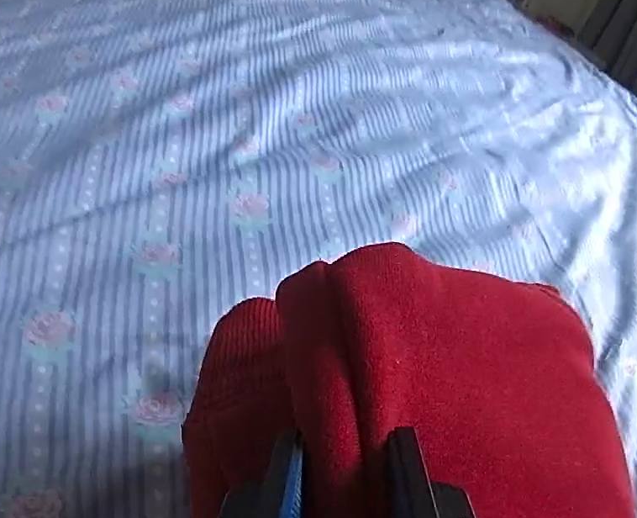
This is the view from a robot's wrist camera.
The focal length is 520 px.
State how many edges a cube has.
12 edges

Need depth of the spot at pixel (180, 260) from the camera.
~26.5 cm

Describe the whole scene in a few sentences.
A gripper with dark jaws is holding or pressing on a folded red piece of fabric at the bottom of the view. Beneath it is a rumpled light blue sheet with stripes and pink flowers. Bright light falls on the right side of the sheet, and the top right corner is dark.

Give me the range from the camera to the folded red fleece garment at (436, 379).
~14.1 cm

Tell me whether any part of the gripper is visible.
Yes, the gripper's jaws are visible.

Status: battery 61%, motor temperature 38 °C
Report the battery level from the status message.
61%

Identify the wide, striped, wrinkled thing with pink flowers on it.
A bed sheet

